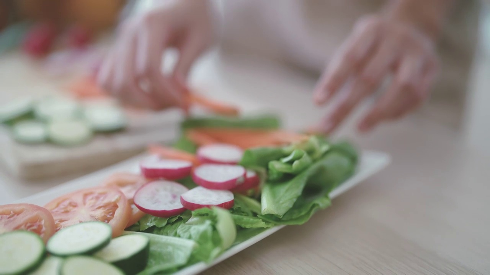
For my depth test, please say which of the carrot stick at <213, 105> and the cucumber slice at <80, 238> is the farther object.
the carrot stick

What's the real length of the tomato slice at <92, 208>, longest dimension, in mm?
61 millimetres

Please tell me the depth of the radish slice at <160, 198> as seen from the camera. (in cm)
43.3 centimetres

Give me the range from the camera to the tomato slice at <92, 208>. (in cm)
42.8 centimetres

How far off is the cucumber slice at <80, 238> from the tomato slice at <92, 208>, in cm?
5.5 centimetres

